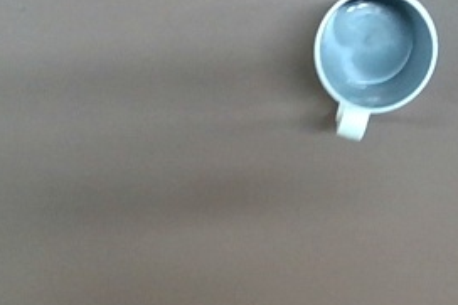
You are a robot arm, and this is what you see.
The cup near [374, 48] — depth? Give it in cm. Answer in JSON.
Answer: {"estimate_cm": 52.8}
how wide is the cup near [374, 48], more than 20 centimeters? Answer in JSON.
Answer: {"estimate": false}
